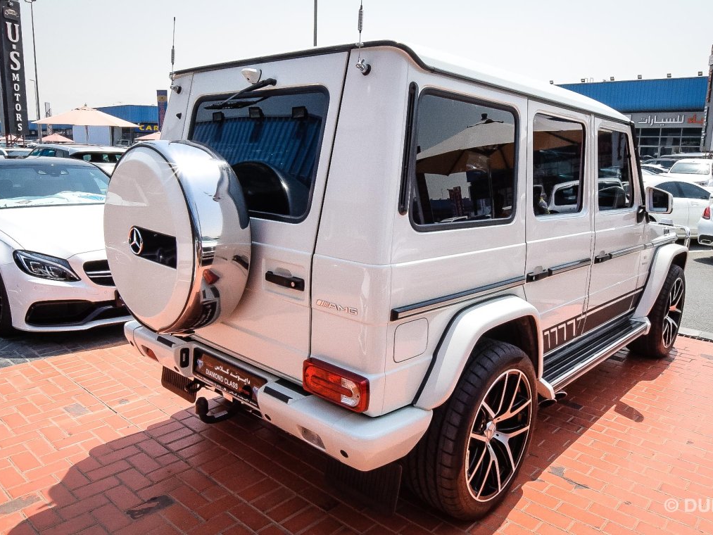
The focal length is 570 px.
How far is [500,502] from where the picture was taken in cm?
297

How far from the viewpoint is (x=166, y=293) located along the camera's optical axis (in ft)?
8.55

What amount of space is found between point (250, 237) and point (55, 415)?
7.49 ft

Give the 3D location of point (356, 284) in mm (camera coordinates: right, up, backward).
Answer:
(2, -65, -2247)

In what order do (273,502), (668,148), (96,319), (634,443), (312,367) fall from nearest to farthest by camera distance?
(312,367)
(273,502)
(634,443)
(96,319)
(668,148)

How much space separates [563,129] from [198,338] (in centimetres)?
243

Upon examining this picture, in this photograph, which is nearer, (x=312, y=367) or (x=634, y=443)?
(x=312, y=367)

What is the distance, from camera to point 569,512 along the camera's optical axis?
9.54ft

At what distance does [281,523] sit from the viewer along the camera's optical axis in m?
2.81

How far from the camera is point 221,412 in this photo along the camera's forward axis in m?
3.59

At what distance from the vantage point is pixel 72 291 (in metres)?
5.01

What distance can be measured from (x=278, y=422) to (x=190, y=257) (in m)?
0.81

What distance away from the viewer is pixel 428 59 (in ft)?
7.63

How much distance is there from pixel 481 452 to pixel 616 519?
84 cm

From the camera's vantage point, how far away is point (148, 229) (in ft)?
8.75

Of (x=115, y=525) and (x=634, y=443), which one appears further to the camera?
(x=634, y=443)

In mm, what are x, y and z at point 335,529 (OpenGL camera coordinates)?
(-100, -1276, -2772)

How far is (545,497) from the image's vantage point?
10.00ft

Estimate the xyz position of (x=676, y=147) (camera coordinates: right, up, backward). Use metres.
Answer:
(20.56, 7.73, -35.24)

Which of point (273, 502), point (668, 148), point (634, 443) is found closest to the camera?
point (273, 502)

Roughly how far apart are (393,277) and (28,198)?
5.31 metres

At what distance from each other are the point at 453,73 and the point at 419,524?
2.16 meters

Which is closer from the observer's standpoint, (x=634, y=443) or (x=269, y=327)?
(x=269, y=327)
